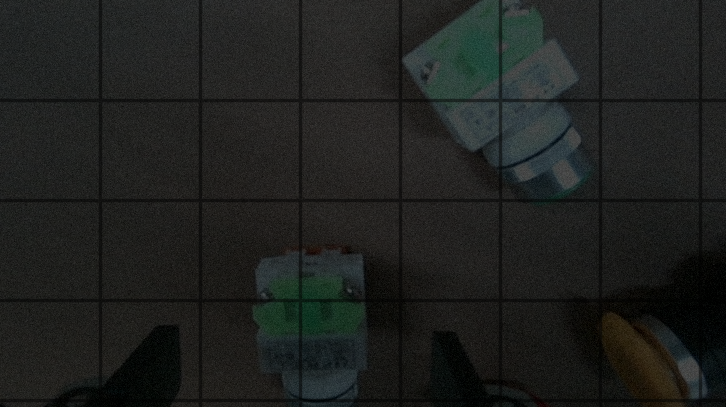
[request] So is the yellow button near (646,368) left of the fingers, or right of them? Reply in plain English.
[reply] Going by the photo, right.
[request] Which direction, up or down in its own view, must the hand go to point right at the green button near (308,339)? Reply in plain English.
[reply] I'd say up.
